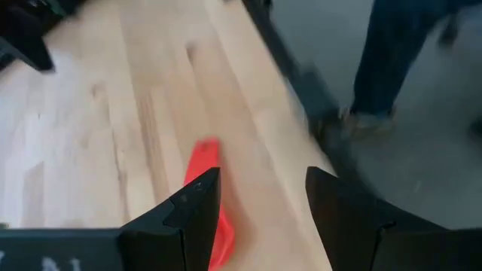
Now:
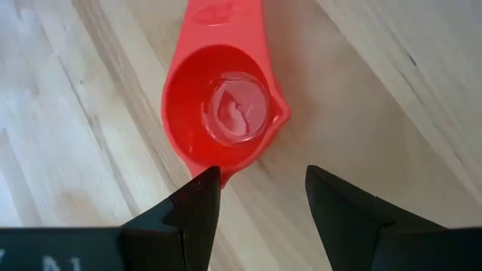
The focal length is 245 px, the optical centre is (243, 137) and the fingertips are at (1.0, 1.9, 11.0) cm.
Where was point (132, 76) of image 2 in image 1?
[161, 159]
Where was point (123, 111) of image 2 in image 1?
[146, 177]
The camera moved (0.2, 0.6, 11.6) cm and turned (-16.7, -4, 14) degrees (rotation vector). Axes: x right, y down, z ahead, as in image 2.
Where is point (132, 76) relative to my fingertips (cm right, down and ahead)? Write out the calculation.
Same point in image 1: (161, 159)
Lens distortion: small
With the camera's turn undone = (161, 159) rotated by (16.7, 4, -14) degrees = (178, 105)
Shift in x = 178 - 132 = 46 px
Pixels from centre = 178 - 243 = -65 px
Depth = (focal length * move right - pixels from centre * move ahead) / shift = (245 * 0.2 - (-65) * 11.6) / 46 = (49 - (-754)) / 46 = 803 / 46 = 17.5 cm
Right of the camera = (x - centre x) * depth / focal length = (132 - 243) * 17.5 / 245 = -7.9 cm
Down from the camera = (y - centre y) * depth / focal length = (76 - 137) * 17.5 / 245 = -4.4 cm
From the fingertips = (right, down, depth) - fingertips = (-7.9, -4.4, 17.5) - (1.0, 1.9, 11.0) = (-8.9, -6.3, 6.5) cm
Is that point where the fingertips would close? no
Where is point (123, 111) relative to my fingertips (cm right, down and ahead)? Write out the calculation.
Same point in image 1: (146, 177)
Lens distortion: small
With the camera's turn undone = (146, 177) rotated by (16.7, 4, -14) degrees = (170, 125)
Shift in x = 170 - 123 = 47 px
Pixels from centre = 170 - 243 = -73 px
Depth = (focal length * move right - pixels from centre * move ahead) / shift = (245 * 0.2 - (-73) * 11.6) / 47 = (49 - (-846.8)) / 47 = 895.8 / 47 = 19.1 cm
Right of the camera = (x - centre x) * depth / focal length = (123 - 243) * 19.1 / 245 = -9.4 cm
Down from the camera = (y - centre y) * depth / focal length = (111 - 137) * 19.1 / 245 = -2.0 cm
From the fingertips = (right, down, depth) - fingertips = (-9.4, -2.0, 19.1) - (1.0, 1.9, 11.0) = (-10.4, -3.9, 8.1) cm
Is that point where the fingertips would close? no
